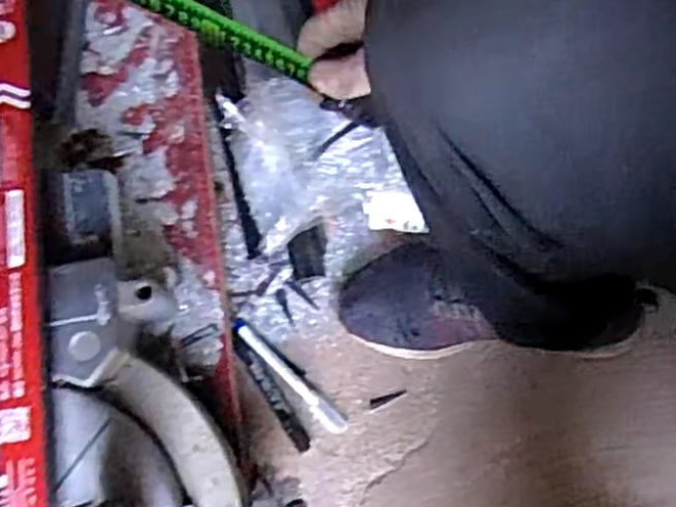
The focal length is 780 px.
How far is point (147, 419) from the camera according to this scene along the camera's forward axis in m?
0.661

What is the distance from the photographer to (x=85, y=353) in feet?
2.152

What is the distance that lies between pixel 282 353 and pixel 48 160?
1.015 feet

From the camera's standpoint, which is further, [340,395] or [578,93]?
[340,395]

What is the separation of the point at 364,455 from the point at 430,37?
0.503 metres

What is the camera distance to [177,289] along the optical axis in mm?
739

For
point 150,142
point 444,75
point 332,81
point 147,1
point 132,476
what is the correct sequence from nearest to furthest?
point 444,75 → point 147,1 → point 332,81 → point 132,476 → point 150,142

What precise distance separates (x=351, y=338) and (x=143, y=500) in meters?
0.247

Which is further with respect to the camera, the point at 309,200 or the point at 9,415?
the point at 309,200

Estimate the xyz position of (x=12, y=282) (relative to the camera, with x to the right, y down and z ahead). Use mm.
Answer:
(-271, 24, 653)

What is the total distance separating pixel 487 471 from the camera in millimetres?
717

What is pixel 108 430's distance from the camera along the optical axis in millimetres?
632

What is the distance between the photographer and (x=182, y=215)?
2.522 ft

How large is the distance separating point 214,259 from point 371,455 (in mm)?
239

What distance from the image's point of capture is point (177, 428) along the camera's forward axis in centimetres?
65.3

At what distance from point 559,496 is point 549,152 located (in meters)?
0.461

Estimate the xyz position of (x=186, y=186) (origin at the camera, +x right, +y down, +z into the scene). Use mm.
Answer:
(-152, -67, 785)

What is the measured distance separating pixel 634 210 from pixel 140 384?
45.2cm

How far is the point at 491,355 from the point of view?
741mm

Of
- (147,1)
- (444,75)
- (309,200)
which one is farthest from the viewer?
(309,200)

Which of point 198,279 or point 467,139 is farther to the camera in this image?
point 198,279

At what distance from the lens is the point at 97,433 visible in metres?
0.631

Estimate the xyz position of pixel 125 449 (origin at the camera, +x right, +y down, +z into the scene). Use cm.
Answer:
(-17.2, 15.9, 63.2)
